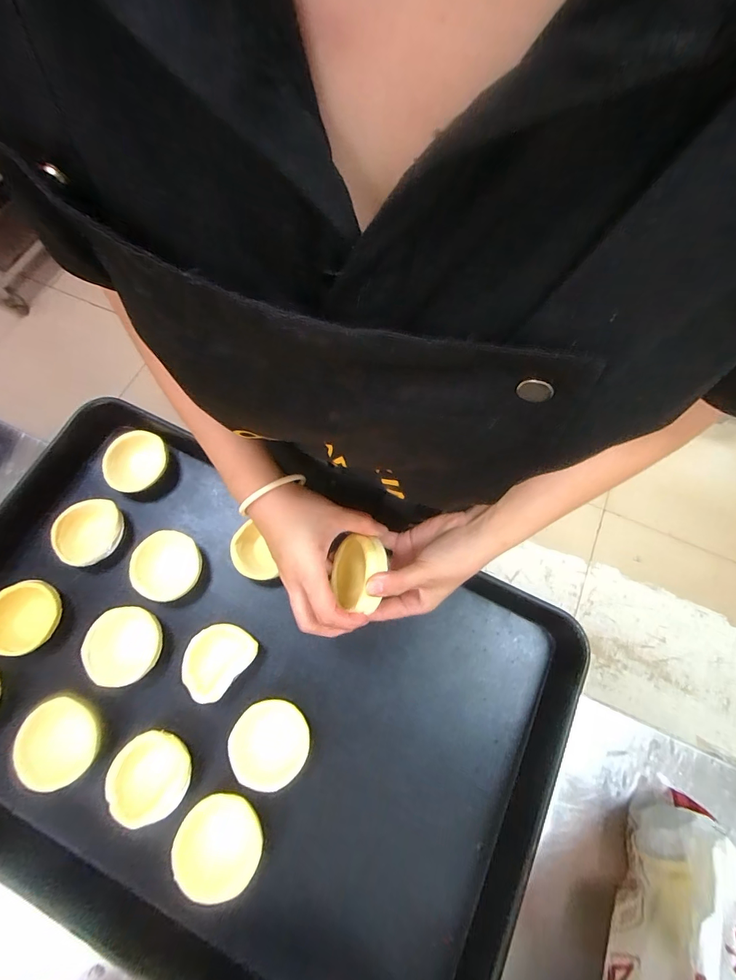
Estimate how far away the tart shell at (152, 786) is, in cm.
37.0
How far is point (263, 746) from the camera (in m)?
0.366
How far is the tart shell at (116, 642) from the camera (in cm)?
39.8
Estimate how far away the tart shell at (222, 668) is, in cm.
40.4
